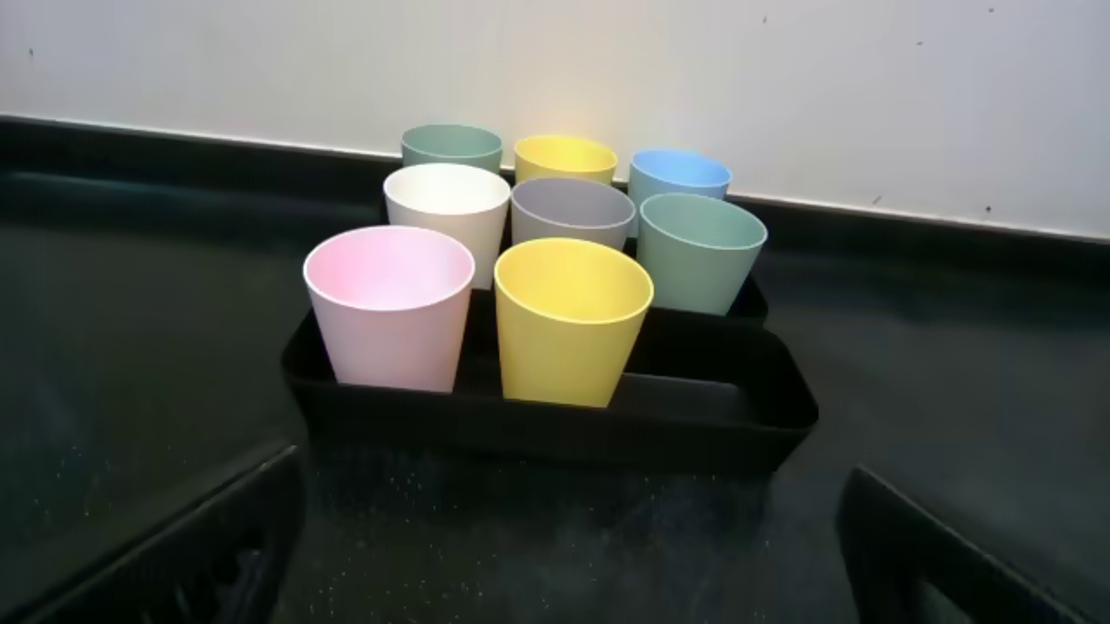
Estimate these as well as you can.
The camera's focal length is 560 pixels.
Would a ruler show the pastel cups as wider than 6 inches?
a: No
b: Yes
a
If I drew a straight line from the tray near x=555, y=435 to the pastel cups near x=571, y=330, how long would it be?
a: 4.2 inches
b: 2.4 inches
b
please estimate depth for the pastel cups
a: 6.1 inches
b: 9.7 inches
b
